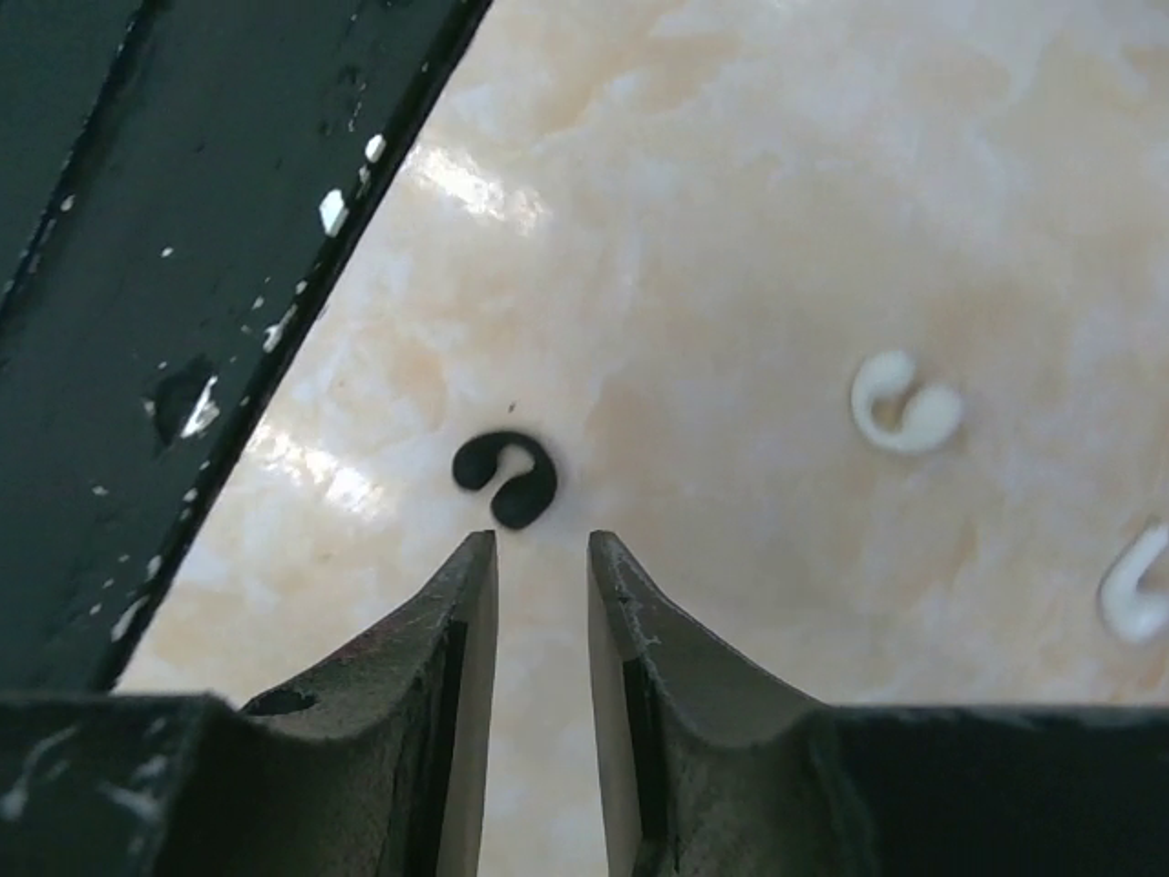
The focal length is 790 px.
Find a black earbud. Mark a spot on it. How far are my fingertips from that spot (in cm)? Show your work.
Where the fingertips would meet: at (542, 553), depth ≈ 14.9 cm
Black earbud: at (526, 492), depth ≈ 20.7 cm
Forward = object depth − fingertip depth = 20.7 − 14.9 = 5.8 cm
Right of the fingertips ≈ -0.6 cm
Down from the fingertips ≈ -0.8 cm
Total distance = √(forward² + right² + down²) = √(5.8² + (-0.6)² + (-0.8)²) = 5.9 cm
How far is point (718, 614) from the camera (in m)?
0.218
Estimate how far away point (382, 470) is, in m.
0.208
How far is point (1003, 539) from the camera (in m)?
0.214
